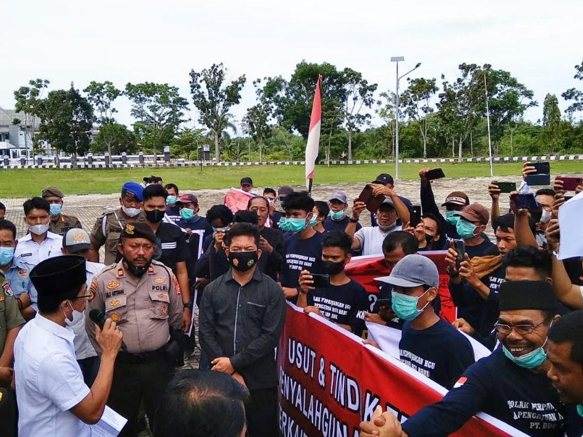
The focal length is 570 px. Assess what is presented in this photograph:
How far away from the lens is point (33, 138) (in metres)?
67.1

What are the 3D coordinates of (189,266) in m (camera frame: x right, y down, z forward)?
(-1.17, 0.55, 6.47)

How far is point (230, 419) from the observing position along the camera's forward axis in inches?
77.3

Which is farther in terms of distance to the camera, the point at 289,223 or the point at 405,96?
the point at 405,96

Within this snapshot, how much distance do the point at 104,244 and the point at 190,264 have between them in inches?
41.5

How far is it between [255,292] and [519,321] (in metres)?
1.87

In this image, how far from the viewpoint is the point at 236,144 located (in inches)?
2990

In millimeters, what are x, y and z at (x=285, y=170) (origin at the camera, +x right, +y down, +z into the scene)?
(-535, -4380, 51613)

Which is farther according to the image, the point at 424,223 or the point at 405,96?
the point at 405,96

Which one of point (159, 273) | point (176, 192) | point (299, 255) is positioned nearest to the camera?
point (159, 273)

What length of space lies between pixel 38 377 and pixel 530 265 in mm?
2771

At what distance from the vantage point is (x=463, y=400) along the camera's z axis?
8.54ft

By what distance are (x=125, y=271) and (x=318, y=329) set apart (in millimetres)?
1497

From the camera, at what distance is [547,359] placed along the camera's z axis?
2.45 meters

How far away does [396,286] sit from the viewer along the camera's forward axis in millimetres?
3520

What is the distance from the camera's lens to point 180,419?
192 cm

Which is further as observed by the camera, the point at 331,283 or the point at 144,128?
the point at 144,128

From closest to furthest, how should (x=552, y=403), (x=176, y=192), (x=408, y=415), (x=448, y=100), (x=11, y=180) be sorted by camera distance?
(x=552, y=403) → (x=408, y=415) → (x=176, y=192) → (x=11, y=180) → (x=448, y=100)

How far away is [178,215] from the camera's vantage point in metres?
9.13

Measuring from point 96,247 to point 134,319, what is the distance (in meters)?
2.62

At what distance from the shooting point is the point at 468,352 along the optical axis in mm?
3347

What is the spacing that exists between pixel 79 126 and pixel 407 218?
59.9 meters

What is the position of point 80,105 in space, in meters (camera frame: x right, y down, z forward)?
(-22.87, -12.20, 60.38)
